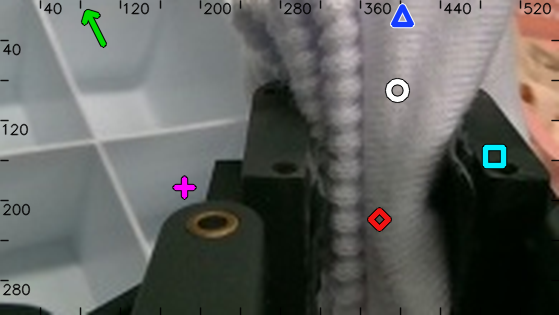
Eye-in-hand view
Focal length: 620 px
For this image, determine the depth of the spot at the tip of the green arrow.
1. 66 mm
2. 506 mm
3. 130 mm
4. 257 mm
4.
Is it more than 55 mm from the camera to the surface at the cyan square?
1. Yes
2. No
1.
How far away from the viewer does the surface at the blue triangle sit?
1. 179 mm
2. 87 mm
2.
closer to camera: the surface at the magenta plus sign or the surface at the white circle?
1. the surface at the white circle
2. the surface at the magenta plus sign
1.
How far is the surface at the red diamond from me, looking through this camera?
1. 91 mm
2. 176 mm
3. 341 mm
1.
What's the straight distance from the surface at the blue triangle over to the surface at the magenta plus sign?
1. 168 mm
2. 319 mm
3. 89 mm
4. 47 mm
1.
